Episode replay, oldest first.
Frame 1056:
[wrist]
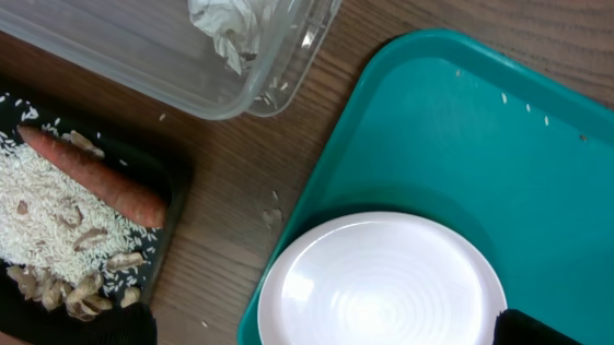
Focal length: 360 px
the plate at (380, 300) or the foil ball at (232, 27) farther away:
The plate.
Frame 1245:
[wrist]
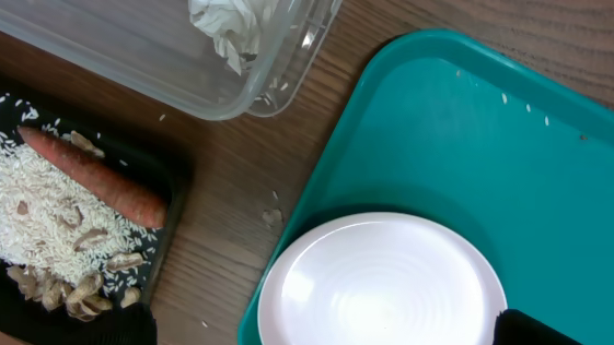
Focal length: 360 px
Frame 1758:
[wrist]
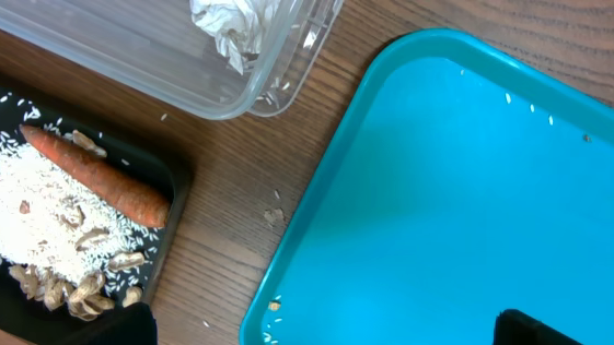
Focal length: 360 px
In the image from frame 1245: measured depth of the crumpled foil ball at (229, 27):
20.0 cm.
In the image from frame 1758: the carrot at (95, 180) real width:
2.4 cm.
